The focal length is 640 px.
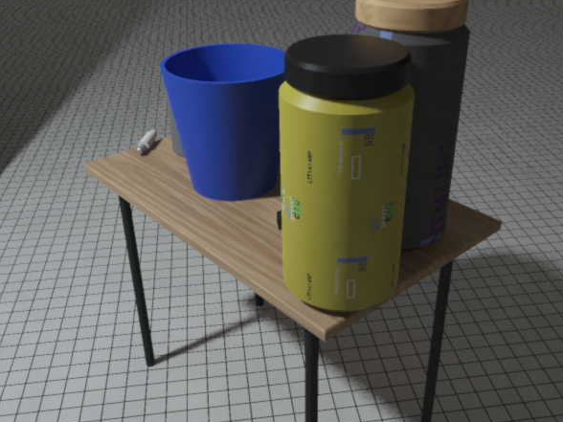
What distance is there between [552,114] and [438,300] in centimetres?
80.3

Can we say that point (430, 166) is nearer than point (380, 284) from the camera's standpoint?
No

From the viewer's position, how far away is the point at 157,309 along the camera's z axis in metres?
0.69

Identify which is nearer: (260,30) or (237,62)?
(237,62)

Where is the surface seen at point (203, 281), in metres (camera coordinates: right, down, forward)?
(-0.088, 0.080, 0.729)

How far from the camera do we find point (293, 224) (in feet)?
1.09

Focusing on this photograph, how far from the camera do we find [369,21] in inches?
13.41

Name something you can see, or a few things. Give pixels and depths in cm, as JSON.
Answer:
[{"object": "plug", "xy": [146, 142], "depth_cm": 53.7}, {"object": "jar", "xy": [344, 167], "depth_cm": 30.2}, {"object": "cup", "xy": [227, 117], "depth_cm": 42.0}]

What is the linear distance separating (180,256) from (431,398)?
362mm

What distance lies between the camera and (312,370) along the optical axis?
39.0 cm

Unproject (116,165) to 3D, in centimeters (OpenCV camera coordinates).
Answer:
(-13.2, -3.7, 51.8)

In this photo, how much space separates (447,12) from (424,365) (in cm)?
37.6

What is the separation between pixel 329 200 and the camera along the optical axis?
0.31m

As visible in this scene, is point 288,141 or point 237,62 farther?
point 237,62

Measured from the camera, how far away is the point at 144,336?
594 millimetres

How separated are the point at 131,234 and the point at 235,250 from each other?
16.3cm

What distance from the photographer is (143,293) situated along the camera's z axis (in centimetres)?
57.2

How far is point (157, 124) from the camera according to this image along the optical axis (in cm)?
113.3
